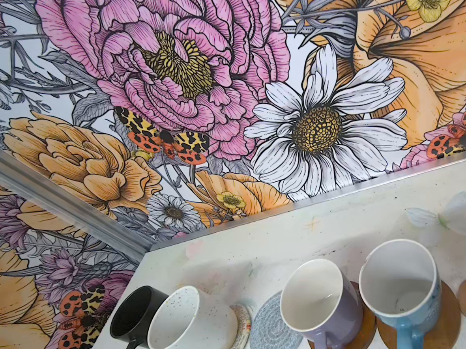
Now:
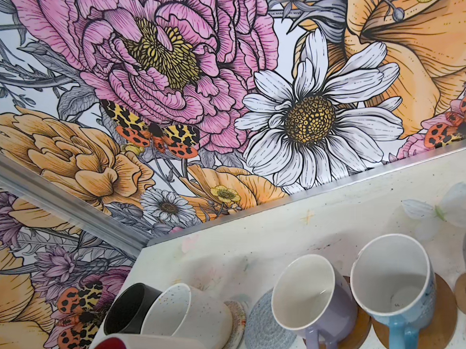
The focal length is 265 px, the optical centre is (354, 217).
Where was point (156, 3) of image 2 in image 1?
[175, 18]
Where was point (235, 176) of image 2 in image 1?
[241, 183]
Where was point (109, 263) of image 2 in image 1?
[112, 267]
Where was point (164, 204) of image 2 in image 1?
[170, 209]
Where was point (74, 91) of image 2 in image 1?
[90, 98]
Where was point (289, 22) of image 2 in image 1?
[301, 38]
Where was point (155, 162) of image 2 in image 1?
[163, 167]
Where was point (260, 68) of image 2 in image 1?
[272, 80]
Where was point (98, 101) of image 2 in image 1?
[112, 108]
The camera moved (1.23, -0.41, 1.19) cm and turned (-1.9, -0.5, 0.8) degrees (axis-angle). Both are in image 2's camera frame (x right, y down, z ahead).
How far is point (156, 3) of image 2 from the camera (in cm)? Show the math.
In image 1: (175, 18)
Lens distortion: small, but non-square pixels can throw off triangulation
Depth ≈ 35.0 cm
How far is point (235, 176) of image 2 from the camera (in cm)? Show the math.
In image 1: (241, 183)
Lens distortion: small
Without the rotation = (241, 183) rotated by (1.9, 0.5, -0.8) degrees = (243, 176)
Disparity in x = 243 - 235 = 8 px, too small to triangulate
Depth ≈ 58.0 cm
